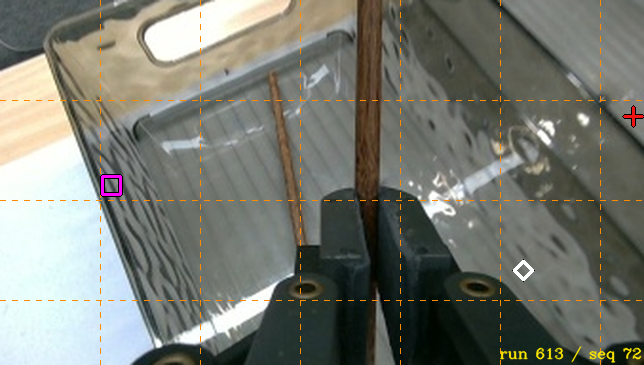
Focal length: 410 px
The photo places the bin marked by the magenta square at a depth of 164 millimetres.
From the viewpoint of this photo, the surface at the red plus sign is 237 millimetres away.
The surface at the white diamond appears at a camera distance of 204 millimetres.
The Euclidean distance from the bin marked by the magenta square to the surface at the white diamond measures 194 millimetres.
